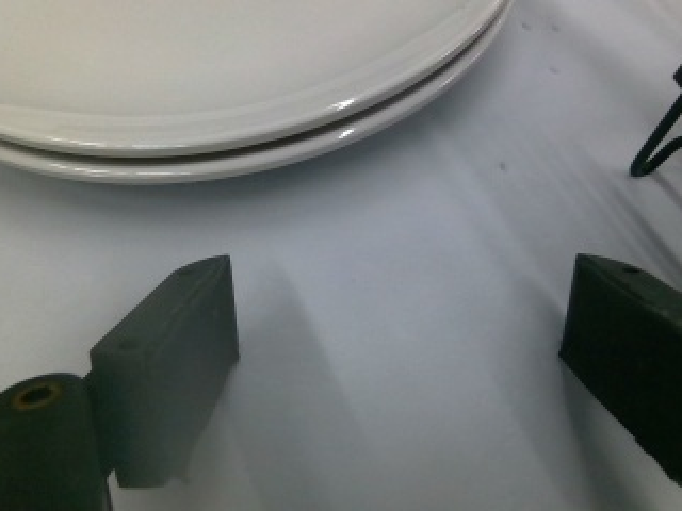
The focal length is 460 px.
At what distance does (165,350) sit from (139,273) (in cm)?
6.2

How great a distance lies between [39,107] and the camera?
0.444 feet

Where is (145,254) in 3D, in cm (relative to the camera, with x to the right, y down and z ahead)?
(-5.0, 0.0, 12.1)

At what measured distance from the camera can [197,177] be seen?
0.11m

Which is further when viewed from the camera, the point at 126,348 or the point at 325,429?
the point at 325,429

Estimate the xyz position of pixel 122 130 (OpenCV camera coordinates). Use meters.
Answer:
(-0.048, -0.028, 0.104)

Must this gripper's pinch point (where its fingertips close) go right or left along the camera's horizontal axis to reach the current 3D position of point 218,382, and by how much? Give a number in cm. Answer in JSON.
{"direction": "left", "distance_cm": 3.6}

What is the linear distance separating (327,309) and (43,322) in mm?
68

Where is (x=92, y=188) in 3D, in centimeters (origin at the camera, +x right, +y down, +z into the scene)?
(-7.0, -1.9, 13.2)

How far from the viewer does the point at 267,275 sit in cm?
11.6

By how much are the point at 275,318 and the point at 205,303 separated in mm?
35

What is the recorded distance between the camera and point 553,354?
0.10 metres

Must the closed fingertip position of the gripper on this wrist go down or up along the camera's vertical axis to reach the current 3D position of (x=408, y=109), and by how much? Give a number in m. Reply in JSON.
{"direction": "up", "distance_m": 0.042}

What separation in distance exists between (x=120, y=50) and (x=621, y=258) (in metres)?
0.16

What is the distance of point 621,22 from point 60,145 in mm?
175

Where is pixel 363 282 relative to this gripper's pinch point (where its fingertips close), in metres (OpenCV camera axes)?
(-0.008, 0.000, 0.002)

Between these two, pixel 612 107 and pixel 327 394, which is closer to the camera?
pixel 327 394

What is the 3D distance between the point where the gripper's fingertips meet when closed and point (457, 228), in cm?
2.3

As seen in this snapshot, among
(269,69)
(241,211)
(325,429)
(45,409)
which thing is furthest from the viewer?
(269,69)

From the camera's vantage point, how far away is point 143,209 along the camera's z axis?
0.13 metres

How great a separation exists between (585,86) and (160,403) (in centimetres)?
14.7

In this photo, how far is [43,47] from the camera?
0.15m

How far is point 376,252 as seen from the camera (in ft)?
0.39

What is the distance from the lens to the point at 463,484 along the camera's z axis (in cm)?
9.1

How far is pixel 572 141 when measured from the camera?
0.13m

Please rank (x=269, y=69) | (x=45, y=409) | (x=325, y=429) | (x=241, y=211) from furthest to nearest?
1. (x=269, y=69)
2. (x=241, y=211)
3. (x=325, y=429)
4. (x=45, y=409)
